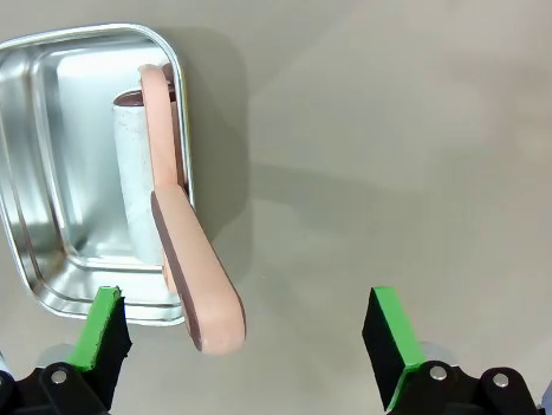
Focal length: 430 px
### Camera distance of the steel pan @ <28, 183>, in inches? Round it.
approximately 10 inches

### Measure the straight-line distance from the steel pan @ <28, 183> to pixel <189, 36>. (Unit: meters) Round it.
approximately 0.15 meters

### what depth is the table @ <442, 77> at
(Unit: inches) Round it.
approximately 10 inches

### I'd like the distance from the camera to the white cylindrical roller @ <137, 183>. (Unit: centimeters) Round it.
approximately 24 centimeters

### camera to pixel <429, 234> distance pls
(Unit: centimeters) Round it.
approximately 30 centimeters

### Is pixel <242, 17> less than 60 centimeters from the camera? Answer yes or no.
yes

